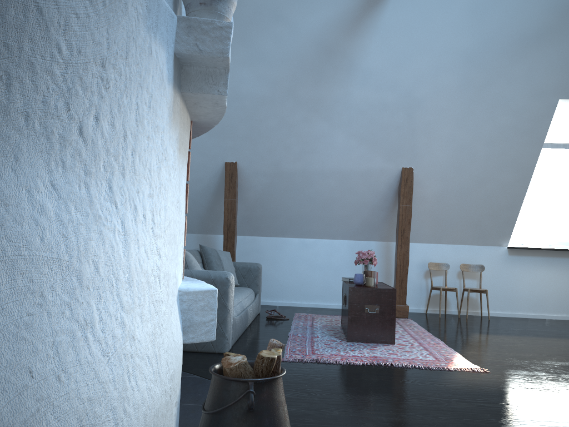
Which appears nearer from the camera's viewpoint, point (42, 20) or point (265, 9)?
point (42, 20)

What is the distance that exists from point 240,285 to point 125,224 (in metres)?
4.67

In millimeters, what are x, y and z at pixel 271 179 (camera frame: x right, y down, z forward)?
(-162, -441, 6366)

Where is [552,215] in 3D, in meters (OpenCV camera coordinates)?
(11.61, 0.08, 21.34)

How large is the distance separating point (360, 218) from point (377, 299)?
234 centimetres

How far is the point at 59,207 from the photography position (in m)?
1.07

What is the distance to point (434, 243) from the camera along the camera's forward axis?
681 centimetres

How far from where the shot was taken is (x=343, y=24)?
16.9 feet

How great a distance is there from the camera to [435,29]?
16.8ft

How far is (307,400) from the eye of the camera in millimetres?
2683

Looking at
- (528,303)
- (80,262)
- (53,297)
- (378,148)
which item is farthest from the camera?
(528,303)

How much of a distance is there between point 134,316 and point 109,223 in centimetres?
24

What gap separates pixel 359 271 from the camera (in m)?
6.85

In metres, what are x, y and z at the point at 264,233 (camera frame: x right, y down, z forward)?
(-0.28, 0.28, 6.92)

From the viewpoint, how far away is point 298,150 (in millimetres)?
6085

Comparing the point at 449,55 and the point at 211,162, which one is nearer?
the point at 449,55

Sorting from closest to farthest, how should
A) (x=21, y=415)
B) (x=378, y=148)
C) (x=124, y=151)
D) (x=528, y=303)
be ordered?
(x=21, y=415) → (x=124, y=151) → (x=378, y=148) → (x=528, y=303)

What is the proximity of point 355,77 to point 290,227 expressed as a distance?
228 centimetres

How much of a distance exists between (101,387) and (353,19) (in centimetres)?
487

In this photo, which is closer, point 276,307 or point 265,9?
point 265,9

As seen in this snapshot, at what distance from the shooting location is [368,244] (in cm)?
686

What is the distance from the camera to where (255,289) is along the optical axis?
5886 mm

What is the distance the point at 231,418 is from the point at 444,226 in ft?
17.4
